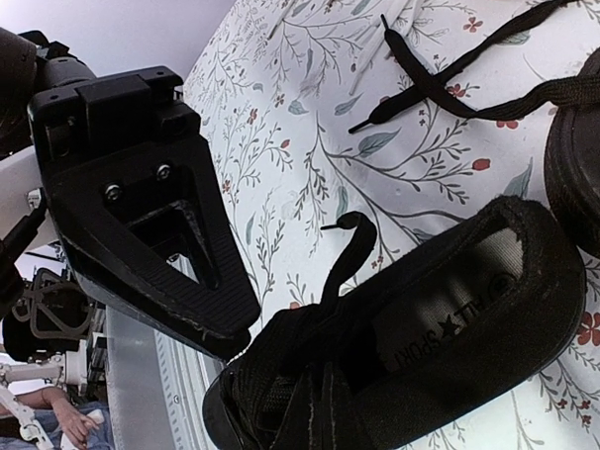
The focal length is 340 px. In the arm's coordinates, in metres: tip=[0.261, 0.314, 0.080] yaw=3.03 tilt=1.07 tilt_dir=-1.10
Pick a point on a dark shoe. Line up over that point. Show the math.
Dark shoe: pixel (588, 168)
Going straight down, the gripper lands at: (417, 364)
Error right in the image ≈ 0.084 m
Error up in the image ≈ 0.052 m
Image right, in the arm's axes = (cos(yaw), sin(yaw)) = (cos(3.03), sin(3.03)) = (-0.994, 0.111)
Image up, in the arm's axes = (-sin(yaw), cos(yaw)) = (-0.111, -0.994)
Move = error right × image right + error up × image up = 0.084 × (-0.994, 0.111) + 0.052 × (-0.111, -0.994) = (-0.089, -0.042) m
Target = tip + move = (0.261, 0.314) + (-0.089, -0.042) = (0.172, 0.272) m
Length of the move = √((-0.089)² + (-0.042)²) = 0.098 m
Already lined up (within 0.02 m)? 0.098 ≥ 0.02, so no
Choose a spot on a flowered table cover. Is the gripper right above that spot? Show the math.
Flowered table cover: pixel (273, 101)
Going straight down, the gripper lands at: (417, 364)
Error right in the image ≈ -0.129 m
Error up in the image ≈ 0.227 m
Image right, in the arm's axes = (cos(yaw), sin(yaw)) = (cos(3.03), sin(3.03)) = (-0.994, 0.111)
Image up, in the arm's axes = (-sin(yaw), cos(yaw)) = (-0.111, -0.994)
Move = error right × image right + error up × image up = -0.129 × (-0.994, 0.111) + 0.227 × (-0.111, -0.994) = (0.103, -0.240) m
Target = tip + move = (0.261, 0.314) + (0.103, -0.240) = (0.364, 0.074) m
Length of the move = √(0.103² + (-0.240)²) = 0.261 m
Lined up (within 0.02 m)? 0.261 ≥ 0.02, so no
